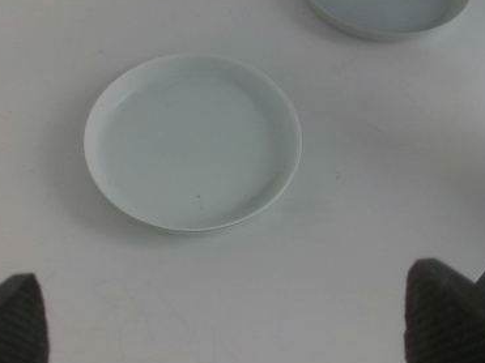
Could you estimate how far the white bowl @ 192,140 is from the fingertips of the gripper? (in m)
0.419 m

